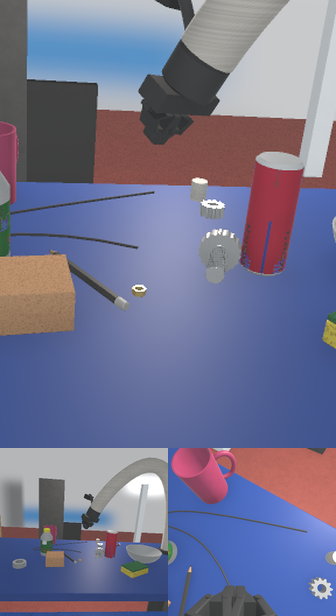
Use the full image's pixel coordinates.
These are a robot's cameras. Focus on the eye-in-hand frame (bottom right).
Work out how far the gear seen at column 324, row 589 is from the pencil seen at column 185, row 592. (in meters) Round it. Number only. 0.26
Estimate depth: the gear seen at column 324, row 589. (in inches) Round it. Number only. 9
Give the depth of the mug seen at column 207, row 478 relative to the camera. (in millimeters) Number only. 230
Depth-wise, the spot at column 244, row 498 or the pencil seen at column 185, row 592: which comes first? pencil seen at column 185, row 592
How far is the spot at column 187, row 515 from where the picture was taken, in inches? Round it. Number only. 12
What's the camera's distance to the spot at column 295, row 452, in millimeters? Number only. 1411
